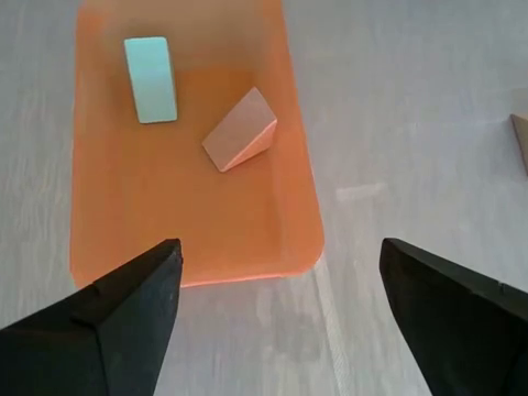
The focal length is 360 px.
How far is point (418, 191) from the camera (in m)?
0.26
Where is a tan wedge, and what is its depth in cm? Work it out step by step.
Pixel: (240, 130)
Edge pixels: (207, 154), (271, 110)
Span in the image = √((271 - 207)² + (154 - 110)²) = 78 px
True span ≈ 5.5 cm
Distance = focal length × true span / span in the image = 360 × 5.5 / 78 = 25.4 cm
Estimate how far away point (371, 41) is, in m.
0.30
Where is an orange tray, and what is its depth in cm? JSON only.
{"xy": [190, 238], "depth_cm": 24.6}
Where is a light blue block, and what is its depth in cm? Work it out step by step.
Pixel: (150, 78)
Edge pixels: (144, 36), (159, 122)
Span in the image = √((159 - 144)² + (122 - 36)²) = 87 px
True span ≈ 5.8 cm
Distance = focal length × true span / span in the image = 360 × 5.8 / 87 = 24.0 cm
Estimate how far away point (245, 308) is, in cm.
23.5
